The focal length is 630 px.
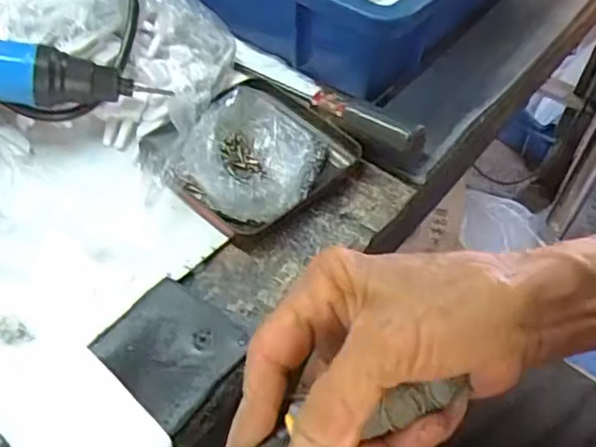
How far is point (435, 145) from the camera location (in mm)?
381

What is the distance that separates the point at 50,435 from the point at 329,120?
23.1 cm

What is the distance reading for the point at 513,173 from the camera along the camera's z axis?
1.451m

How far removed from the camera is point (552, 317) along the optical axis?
8.85 inches

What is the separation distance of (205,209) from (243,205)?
2.5 centimetres

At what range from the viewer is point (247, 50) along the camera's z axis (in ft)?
1.460

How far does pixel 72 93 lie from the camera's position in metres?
0.357

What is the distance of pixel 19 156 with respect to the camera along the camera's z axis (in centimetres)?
35.9

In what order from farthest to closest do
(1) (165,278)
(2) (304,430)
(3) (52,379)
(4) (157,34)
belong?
(4) (157,34) → (1) (165,278) → (3) (52,379) → (2) (304,430)

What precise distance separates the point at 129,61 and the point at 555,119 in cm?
113.2

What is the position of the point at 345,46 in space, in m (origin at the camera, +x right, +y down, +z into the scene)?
(0.030, -0.112, 0.400)

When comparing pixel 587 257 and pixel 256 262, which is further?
pixel 256 262

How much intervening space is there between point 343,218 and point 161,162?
107mm

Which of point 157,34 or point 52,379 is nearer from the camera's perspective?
point 52,379

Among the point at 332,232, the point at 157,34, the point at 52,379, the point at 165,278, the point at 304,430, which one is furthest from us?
the point at 157,34

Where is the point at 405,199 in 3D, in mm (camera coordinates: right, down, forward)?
(62, -14, 362)

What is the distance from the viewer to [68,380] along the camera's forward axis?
25.9cm

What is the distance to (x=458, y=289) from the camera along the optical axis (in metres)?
0.213

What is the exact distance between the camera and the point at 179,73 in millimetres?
389

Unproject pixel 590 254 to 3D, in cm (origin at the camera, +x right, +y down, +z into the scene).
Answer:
(10.6, 1.1, 23.0)

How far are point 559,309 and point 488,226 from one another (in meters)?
0.794

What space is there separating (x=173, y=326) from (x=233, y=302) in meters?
0.035
